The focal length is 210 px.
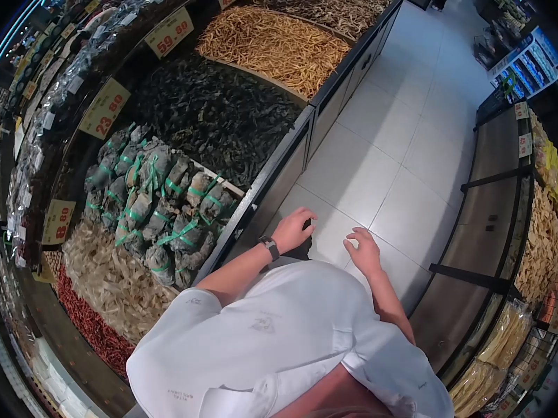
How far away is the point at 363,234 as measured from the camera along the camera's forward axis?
0.573 metres

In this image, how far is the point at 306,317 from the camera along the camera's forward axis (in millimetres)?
248

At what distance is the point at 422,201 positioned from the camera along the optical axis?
1.497 metres

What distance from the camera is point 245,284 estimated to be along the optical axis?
443 mm

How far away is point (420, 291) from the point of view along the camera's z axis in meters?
1.345

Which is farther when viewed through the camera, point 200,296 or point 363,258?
point 363,258

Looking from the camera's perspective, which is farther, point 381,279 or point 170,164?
point 170,164

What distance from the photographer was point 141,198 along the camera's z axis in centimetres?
52.6

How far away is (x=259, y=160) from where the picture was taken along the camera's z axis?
0.677 meters

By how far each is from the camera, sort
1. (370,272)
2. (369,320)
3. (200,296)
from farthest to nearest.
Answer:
(370,272)
(200,296)
(369,320)

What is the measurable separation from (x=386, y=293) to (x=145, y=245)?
2.377 ft

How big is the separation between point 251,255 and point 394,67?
7.221 ft

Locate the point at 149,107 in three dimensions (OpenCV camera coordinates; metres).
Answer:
(-0.454, -0.360, 0.592)

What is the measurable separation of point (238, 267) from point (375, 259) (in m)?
0.357

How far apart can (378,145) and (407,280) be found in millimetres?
1099

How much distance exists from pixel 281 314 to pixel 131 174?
1.956 ft

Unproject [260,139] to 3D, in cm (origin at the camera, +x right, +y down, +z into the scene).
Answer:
(-6.1, -23.0, 67.9)

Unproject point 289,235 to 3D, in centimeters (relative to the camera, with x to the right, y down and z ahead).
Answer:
(2.7, 6.4, 52.0)

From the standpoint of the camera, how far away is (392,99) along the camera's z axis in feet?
5.179

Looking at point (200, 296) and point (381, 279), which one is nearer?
point (200, 296)

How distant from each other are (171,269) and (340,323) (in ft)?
1.841

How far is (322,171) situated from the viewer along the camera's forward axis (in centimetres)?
151.7

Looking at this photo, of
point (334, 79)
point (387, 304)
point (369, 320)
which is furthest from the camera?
point (334, 79)
